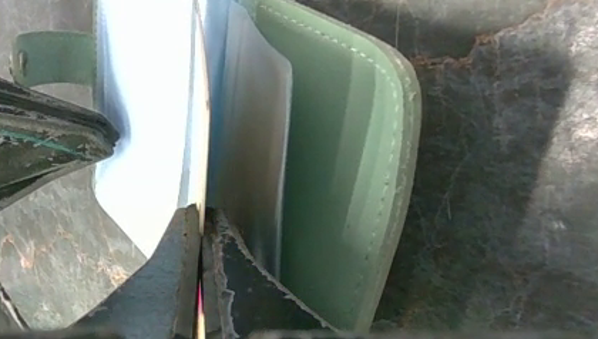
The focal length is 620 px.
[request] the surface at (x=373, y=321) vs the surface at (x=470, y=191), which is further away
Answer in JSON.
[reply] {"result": "surface at (x=373, y=321)"}
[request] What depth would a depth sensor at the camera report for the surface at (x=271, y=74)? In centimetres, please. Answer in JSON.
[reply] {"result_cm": 13.9}
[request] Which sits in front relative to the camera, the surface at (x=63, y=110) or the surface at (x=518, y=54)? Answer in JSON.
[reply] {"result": "surface at (x=518, y=54)"}
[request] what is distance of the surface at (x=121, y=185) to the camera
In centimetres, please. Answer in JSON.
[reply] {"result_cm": 21.4}
